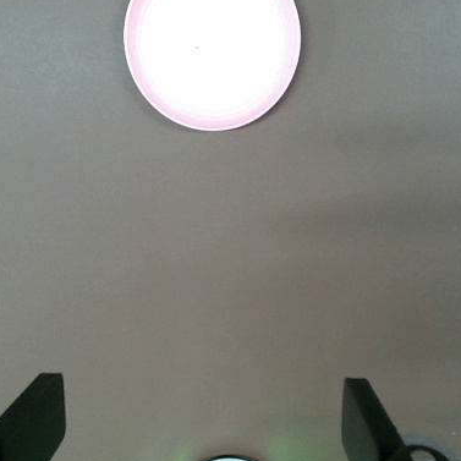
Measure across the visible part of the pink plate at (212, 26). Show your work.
Real size ≈ 19.7 cm
Edge pixels: (125, 36), (300, 36)
Size in pixels = 300 - 125 = 175 px
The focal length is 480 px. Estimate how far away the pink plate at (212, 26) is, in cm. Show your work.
Depth = focal length · real size / size in pixels = 480 · 19.7 / 175 = 54.0 cm
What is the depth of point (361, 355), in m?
0.670
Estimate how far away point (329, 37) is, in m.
0.551
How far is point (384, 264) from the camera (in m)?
0.631
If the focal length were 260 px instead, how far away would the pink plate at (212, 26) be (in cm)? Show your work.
Depth = focal length · real size / size in pixels = 260 · 19.7 / 175 = 29.3 cm
